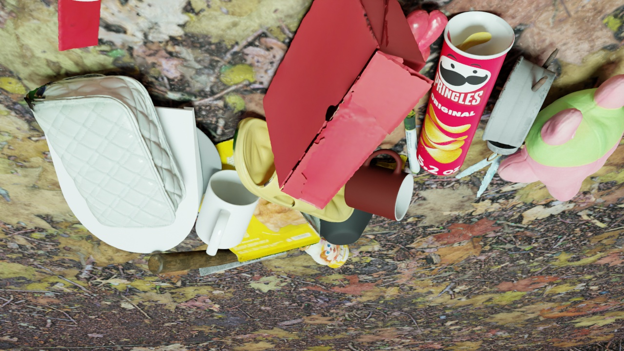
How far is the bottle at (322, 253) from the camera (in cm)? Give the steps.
Edge pixels: (302, 247), (347, 259)
Real size across the view ≈ 9.3 cm
Apparent size = √((347 - 302)² + (259 - 247)²) = 47 px
Focal length ≈ 450 px
Distance from the camera = focal length × real size / apparent size = 450 × 9.3 / 47 = 89.0 cm
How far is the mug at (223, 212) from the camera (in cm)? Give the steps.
Edge pixels: (235, 170), (208, 254)
Real size across the view ≈ 12.6 cm
Apparent size = √((235 - 208)² + (254 - 170)²) = 88 px
Distance from the camera = focal length × real size / apparent size = 450 × 12.6 / 88 = 64.4 cm
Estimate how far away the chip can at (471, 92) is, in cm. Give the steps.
Edge pixels: (490, 13), (425, 170)
Real size across the view ≈ 20.9 cm
Apparent size = √((490 - 425)² + (170 - 13)²) = 170 px
Distance from the camera = focal length × real size / apparent size = 450 × 20.9 / 170 = 55.3 cm
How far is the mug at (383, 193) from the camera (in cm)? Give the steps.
Edge pixels: (347, 182), (411, 200)
Real size across the view ≈ 10.0 cm
Apparent size = √((411 - 347)² + (200 - 182)²) = 66 px
Distance from the camera = focal length × real size / apparent size = 450 × 10.0 / 66 = 68.2 cm
